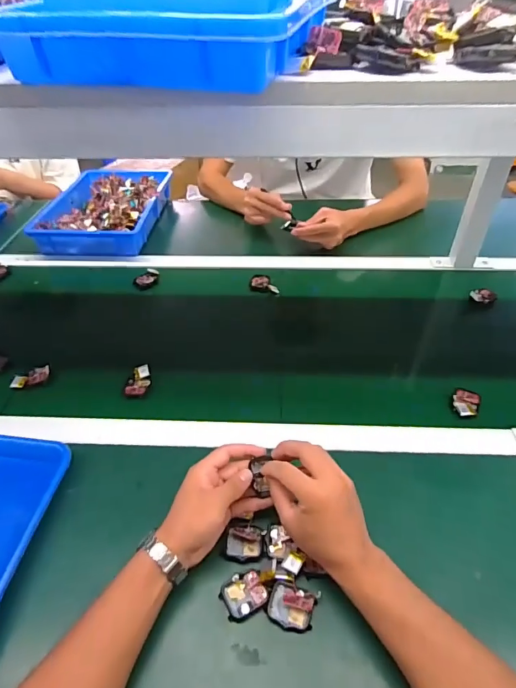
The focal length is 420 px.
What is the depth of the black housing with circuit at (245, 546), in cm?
47.2
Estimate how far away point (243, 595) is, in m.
0.432
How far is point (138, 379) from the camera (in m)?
0.644
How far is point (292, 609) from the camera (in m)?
0.418
